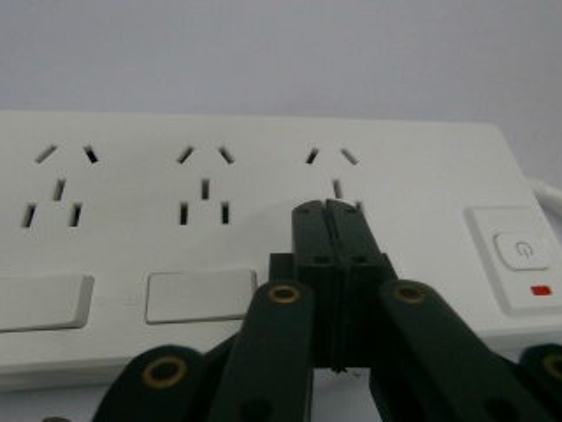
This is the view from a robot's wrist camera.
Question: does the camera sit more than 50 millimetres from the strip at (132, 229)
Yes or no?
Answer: Yes

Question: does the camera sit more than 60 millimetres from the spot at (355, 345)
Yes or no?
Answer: Yes

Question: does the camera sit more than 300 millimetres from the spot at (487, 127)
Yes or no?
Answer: No

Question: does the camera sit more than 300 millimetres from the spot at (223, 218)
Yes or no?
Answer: No

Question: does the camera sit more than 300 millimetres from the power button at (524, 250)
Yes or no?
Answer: No

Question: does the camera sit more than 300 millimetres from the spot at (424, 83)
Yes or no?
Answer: No

